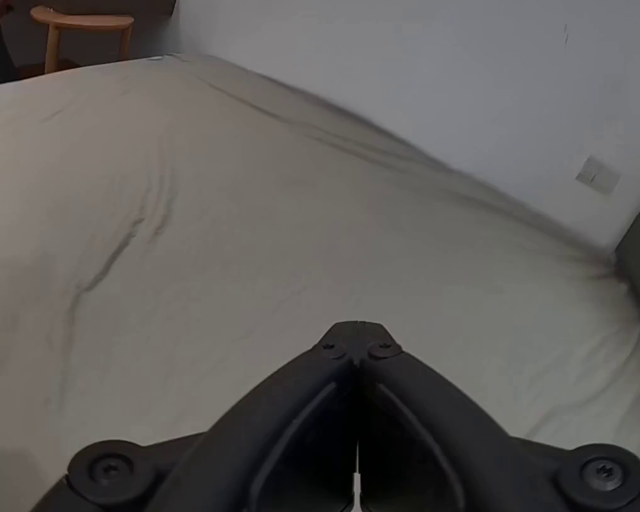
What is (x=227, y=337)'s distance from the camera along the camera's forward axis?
45.8cm

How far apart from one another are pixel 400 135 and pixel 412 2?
50.8 cm

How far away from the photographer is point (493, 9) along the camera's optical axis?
91.1cm

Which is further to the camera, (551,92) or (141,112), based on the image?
(551,92)

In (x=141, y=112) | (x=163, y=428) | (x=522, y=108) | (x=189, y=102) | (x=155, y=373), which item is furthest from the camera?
(x=522, y=108)

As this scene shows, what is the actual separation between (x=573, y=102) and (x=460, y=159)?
1.621 ft

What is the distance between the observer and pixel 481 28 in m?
0.962

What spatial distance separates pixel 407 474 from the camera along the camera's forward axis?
75 mm

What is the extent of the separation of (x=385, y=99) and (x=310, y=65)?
13.07 inches

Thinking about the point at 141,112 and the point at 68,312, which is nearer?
the point at 68,312

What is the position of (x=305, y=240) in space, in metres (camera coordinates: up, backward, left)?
(0.027, -0.659, 0.027)

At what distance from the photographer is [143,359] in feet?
1.281

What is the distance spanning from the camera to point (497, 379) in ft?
1.758

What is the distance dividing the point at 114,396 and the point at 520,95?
53.90 inches

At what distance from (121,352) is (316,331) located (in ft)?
0.867

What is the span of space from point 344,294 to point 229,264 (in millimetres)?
190

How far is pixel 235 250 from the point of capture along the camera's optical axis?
1.904ft

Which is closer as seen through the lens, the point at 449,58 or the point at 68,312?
the point at 68,312

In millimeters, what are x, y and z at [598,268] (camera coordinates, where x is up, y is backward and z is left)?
(-98, -1014, -971)

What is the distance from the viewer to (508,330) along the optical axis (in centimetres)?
64.0

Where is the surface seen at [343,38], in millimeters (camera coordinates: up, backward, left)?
(808, -1154, -74)

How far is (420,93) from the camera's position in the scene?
1166mm

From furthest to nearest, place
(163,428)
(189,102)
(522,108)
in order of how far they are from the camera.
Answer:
(522,108) > (189,102) > (163,428)
